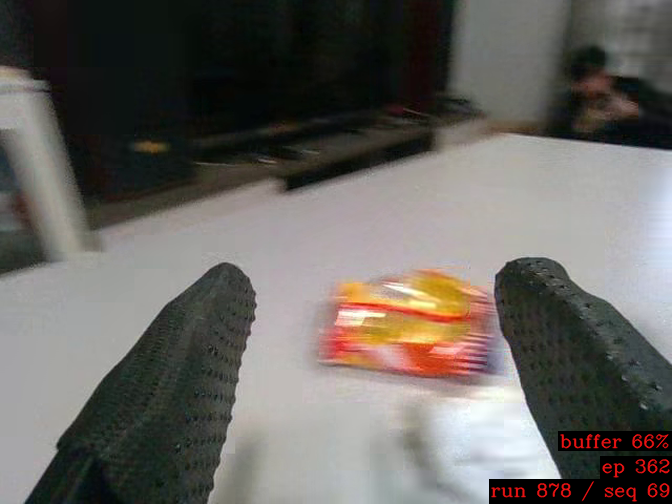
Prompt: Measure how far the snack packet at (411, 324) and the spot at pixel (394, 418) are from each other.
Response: 61 millimeters.

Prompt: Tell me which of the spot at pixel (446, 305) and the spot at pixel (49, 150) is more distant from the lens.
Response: The spot at pixel (49, 150).

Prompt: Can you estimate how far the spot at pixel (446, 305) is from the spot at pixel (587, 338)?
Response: 194 millimeters.

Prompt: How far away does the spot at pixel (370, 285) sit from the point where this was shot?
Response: 276 millimeters.

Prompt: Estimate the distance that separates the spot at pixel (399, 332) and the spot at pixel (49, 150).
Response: 826 millimeters.

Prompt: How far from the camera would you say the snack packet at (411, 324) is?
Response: 247 millimeters.

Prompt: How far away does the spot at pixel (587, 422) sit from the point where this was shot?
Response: 67 millimeters.

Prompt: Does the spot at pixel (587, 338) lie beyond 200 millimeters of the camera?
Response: No.

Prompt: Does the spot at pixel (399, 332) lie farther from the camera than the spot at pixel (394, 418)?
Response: Yes.

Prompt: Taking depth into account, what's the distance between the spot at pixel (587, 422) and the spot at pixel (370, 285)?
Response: 210 millimeters.

